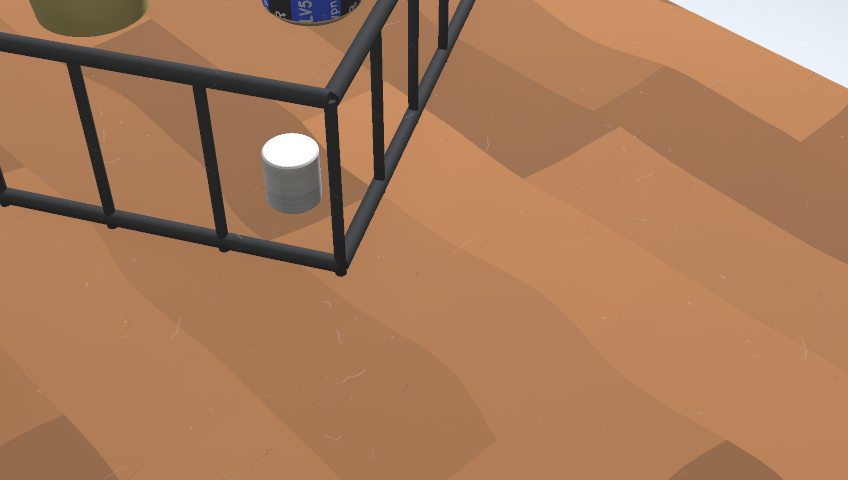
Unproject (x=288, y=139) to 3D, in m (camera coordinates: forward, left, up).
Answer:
(0.472, 0.056, 0.042)

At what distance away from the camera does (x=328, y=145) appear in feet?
1.33

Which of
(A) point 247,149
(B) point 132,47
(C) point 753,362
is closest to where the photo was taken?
(C) point 753,362

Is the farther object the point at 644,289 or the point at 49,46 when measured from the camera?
the point at 644,289

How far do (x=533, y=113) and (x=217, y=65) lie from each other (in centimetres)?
15.7

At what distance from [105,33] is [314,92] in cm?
22.8

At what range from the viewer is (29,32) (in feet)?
1.89

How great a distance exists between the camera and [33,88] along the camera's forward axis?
541mm

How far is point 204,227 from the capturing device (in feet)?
1.50

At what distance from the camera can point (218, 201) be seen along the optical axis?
1.445 feet

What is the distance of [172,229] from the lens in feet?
1.50

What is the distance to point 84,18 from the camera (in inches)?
22.22

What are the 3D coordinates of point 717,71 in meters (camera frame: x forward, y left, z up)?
(0.554, -0.144, 0.083)

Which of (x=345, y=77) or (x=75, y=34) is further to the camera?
(x=75, y=34)

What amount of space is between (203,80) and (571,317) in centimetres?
16.3

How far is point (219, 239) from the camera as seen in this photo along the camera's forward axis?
1.490 ft

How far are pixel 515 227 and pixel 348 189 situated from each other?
7.5cm
